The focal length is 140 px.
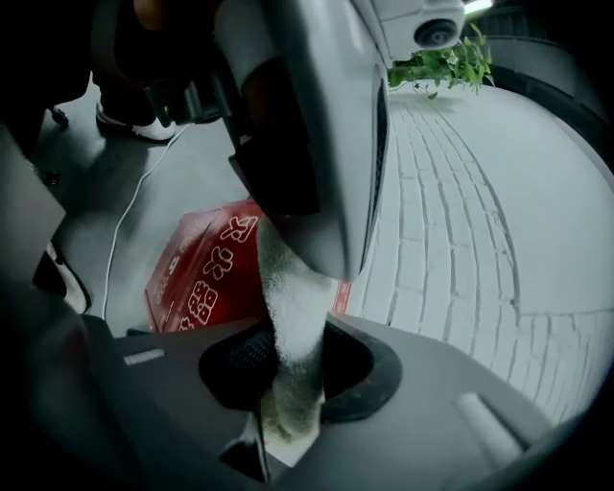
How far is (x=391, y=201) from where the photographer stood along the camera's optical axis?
386mm

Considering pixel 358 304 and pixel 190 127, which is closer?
pixel 358 304

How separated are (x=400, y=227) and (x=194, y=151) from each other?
76.8 cm

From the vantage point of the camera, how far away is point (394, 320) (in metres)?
0.245

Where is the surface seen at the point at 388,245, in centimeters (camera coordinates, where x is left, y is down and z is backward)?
(-20.1, 1.0, -33.2)

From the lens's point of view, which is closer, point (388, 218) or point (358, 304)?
point (358, 304)

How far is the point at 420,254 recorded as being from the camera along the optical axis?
28.5 centimetres

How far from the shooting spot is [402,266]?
0.292 meters

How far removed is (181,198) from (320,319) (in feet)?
2.047

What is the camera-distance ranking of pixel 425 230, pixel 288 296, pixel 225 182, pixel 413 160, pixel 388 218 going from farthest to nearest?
pixel 225 182, pixel 413 160, pixel 388 218, pixel 425 230, pixel 288 296

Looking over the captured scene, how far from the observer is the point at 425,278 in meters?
0.256

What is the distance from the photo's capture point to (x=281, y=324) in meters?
0.071

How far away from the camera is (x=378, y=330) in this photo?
0.210 ft

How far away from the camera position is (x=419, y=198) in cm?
35.2

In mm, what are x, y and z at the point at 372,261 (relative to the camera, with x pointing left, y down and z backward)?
(-158, 49, -328)

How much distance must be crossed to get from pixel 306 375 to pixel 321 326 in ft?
0.101

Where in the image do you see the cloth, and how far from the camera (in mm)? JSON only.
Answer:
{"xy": [294, 326], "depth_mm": 72}

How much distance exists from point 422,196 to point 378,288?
0.306 meters

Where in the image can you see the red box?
(197, 279)
